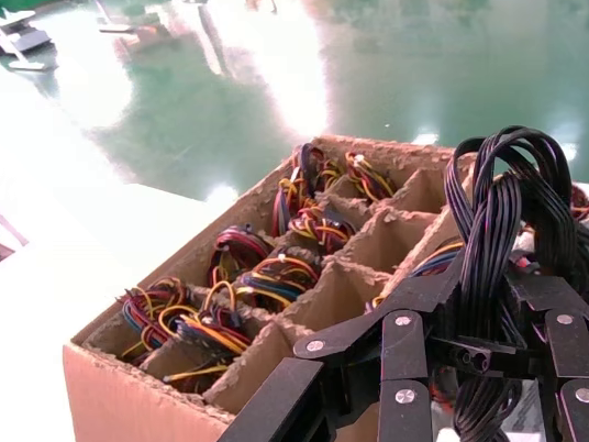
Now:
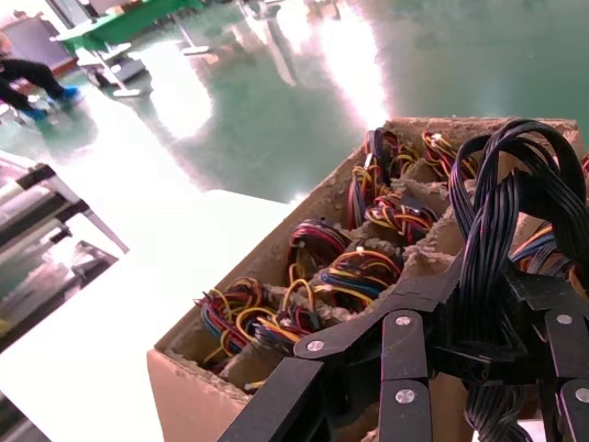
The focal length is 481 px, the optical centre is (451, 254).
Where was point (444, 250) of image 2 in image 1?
[359, 260]
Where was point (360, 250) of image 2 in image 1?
[282, 257]
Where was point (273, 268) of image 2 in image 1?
[196, 270]
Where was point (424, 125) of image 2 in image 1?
[350, 144]
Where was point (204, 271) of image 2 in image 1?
[118, 267]
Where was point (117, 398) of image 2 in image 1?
[11, 396]
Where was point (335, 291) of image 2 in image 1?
[256, 294]
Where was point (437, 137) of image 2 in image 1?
[360, 158]
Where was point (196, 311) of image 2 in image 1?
[116, 307]
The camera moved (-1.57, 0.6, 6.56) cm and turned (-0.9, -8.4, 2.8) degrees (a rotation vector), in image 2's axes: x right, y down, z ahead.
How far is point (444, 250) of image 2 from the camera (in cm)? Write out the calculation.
Same point in image 1: (359, 260)
Lens distortion: small
Corrected for the turn = (359, 260) rotated by (0.9, 8.4, -2.8) degrees = (431, 255)
Parallax in x = 431 - 444 = -13 px
Pixels from centre = 431 - 451 = -20 px
Depth = (focal length * move right - pixels from centre * move ahead) / parallax = (481 * (-1.57) - (-20) * 6.56) / (-13) = (-755.17 - (-131.2)) / (-13) = -623.97 / (-13) = 48.0 cm
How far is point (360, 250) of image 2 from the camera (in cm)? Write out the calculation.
Same point in image 1: (282, 257)
Lens distortion: small
Corrected for the turn = (282, 257) rotated by (0.9, 8.4, -2.8) degrees = (358, 256)
Parallax in y = 256 - 250 = 6 px, too small to triangulate
Estimated depth ≈ 44.5 cm
